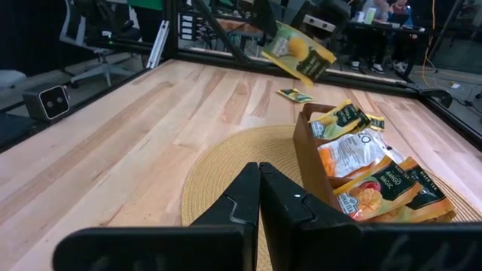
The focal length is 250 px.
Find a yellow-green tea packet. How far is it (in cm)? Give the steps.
Pixel: (298, 55)
Edge pixels: (274, 38), (323, 71)
Apparent size = √((323 − 274)² + (71 − 38)²) = 59 px
Real size ≈ 7.0 cm
Depth = focal length × real size / apparent size = 250 × 7.0 / 59 = 29.7 cm
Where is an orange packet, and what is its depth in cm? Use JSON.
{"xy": [384, 189], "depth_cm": 20.3}
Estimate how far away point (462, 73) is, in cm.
379.5
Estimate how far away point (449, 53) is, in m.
3.75
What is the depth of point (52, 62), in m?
2.65
